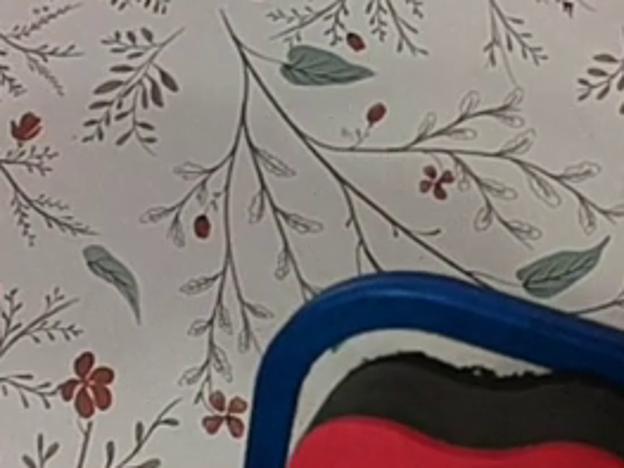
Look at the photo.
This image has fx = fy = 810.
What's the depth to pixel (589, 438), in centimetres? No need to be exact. Looks like 7 centimetres.
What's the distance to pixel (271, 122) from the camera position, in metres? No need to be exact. I'd say 0.28 metres.
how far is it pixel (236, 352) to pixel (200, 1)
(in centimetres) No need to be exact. Approximately 14 centimetres.
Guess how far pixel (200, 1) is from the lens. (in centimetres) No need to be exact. Close to 30 centimetres.
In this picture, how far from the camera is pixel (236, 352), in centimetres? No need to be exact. I'd say 25 centimetres.
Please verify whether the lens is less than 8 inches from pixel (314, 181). No
